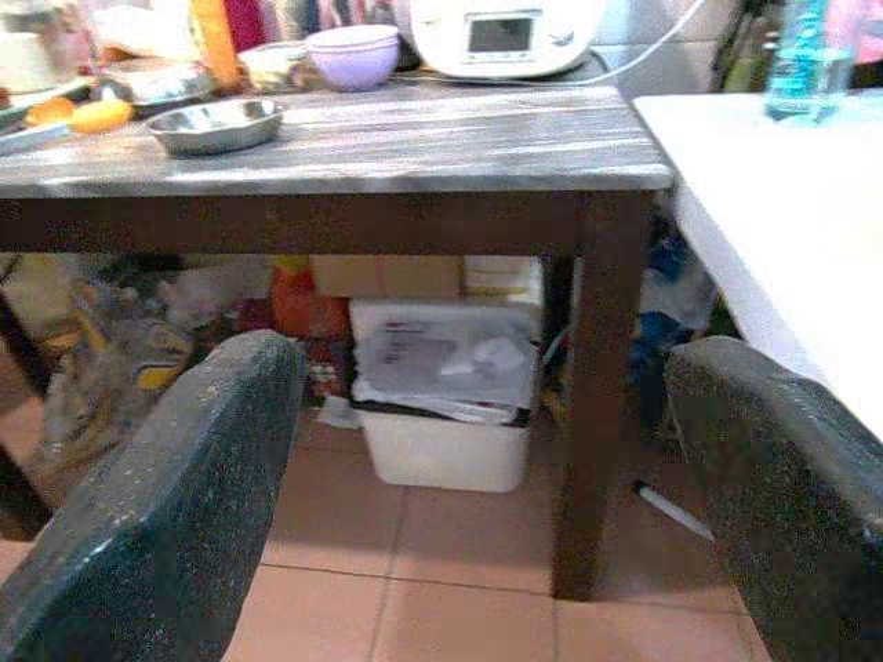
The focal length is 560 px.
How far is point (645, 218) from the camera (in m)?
0.516
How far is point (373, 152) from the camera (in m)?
0.568
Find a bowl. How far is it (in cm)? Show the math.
Position in the image: (353, 58)
Edges: (311, 57), (398, 57)
Size in pixels = 398 - 311 = 87 px
Real size ≈ 13.0 cm
Depth = focal length * real size / size in pixels = 560 * 13.0 / 87 = 83.7 cm
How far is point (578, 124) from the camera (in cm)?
60.8
